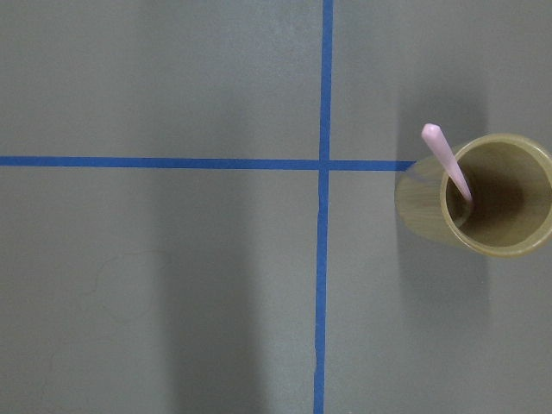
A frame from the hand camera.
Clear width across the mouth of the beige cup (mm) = 73 mm
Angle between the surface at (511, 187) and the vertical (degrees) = 0°
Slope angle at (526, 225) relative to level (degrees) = 90°
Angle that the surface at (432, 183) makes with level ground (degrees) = 90°
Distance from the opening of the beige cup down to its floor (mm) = 122 mm
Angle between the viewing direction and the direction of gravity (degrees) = 3°
